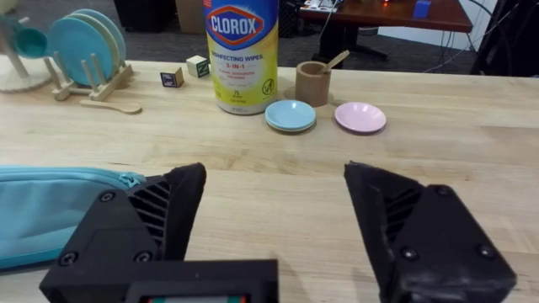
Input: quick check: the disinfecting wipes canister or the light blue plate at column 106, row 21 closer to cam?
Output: the disinfecting wipes canister
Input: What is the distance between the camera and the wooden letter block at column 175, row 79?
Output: 56.3 centimetres
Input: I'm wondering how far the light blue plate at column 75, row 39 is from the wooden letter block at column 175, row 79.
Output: 17.1 centimetres
